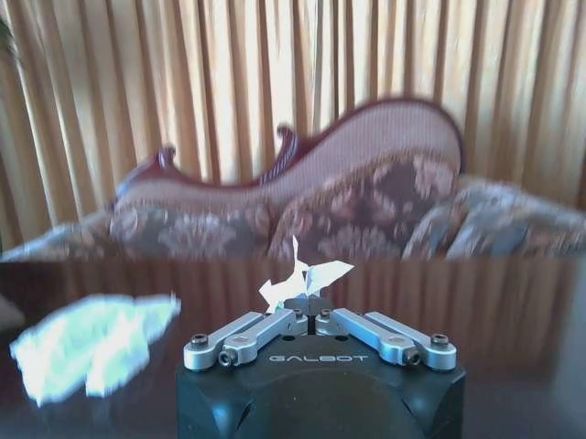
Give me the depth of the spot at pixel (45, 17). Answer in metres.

2.04 m.

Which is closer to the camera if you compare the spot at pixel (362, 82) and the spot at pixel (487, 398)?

The spot at pixel (487, 398).

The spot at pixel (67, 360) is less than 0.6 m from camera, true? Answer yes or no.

Yes.

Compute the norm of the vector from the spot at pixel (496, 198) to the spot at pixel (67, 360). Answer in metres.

1.30 m.

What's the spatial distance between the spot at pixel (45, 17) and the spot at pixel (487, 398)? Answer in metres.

2.69 m.

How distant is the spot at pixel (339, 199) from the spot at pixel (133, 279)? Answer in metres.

1.03 m.

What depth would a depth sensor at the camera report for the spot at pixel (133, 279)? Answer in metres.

0.48 m.

